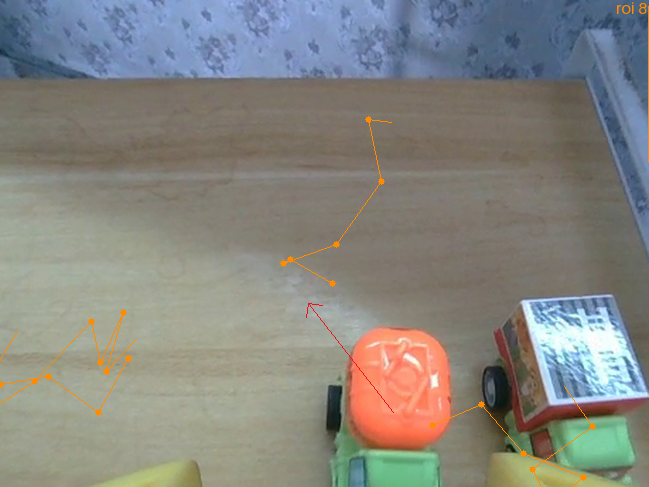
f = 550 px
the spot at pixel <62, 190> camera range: 8.1 inches
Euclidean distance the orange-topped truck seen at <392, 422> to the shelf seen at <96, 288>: 4.4 inches
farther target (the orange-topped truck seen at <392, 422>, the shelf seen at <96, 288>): the shelf
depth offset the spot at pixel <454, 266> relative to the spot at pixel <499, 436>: 1.3 inches
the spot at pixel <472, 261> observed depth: 7.5 inches
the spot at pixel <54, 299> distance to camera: 7.2 inches
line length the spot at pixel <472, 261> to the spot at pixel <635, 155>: 2.6 inches
